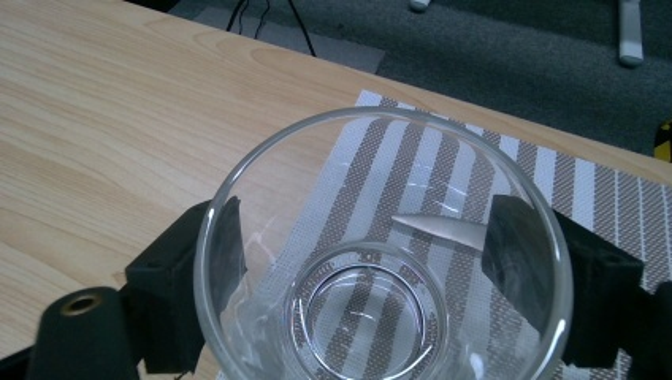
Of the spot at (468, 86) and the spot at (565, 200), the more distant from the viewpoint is the spot at (468, 86).
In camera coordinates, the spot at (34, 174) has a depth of 19 cm.
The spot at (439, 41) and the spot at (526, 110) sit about 41 cm from each other.
